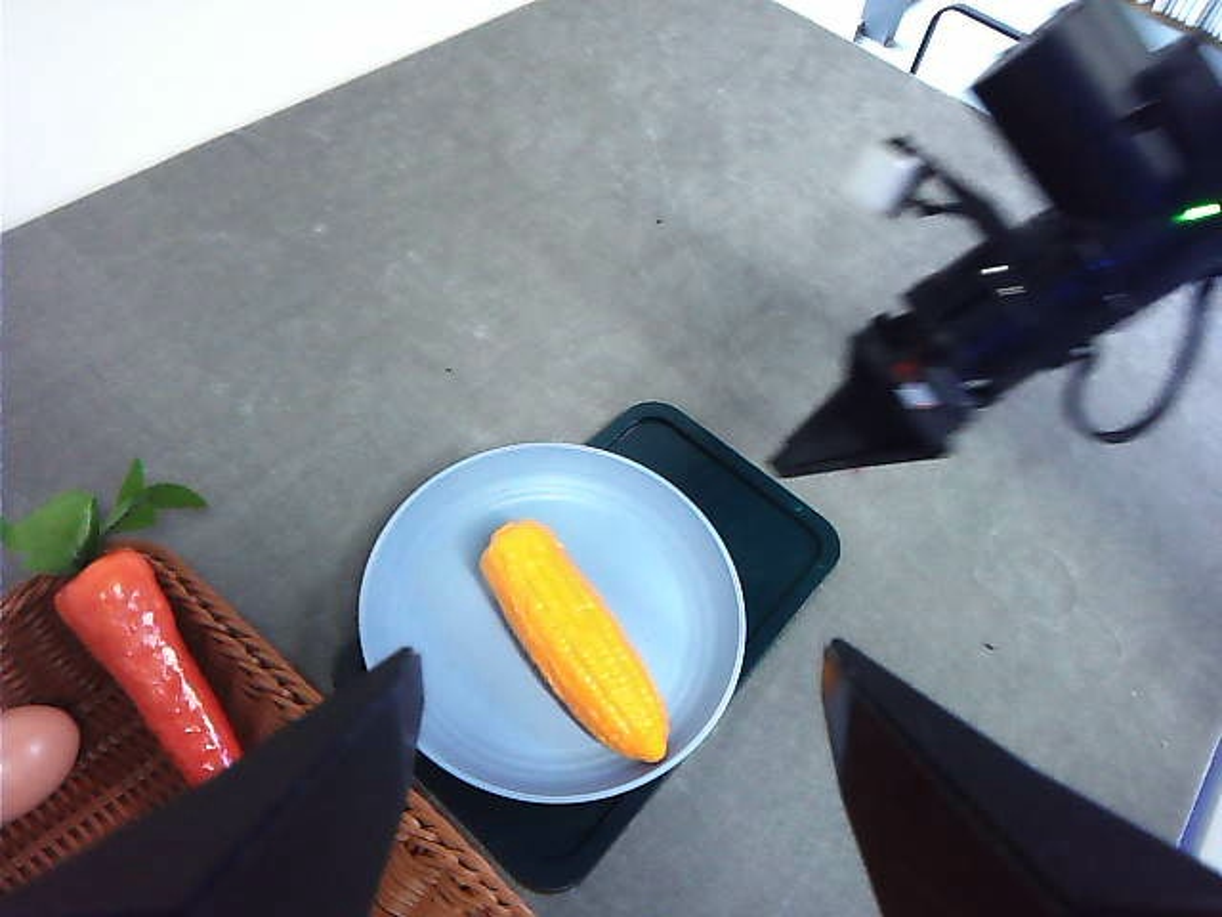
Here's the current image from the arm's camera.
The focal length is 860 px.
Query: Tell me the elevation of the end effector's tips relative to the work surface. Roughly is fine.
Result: 0.33 m
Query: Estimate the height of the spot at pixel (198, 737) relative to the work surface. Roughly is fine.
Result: 0.05 m
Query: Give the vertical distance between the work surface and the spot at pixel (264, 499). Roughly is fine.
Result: 0.00 m
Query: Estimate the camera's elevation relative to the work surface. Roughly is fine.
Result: 0.45 m
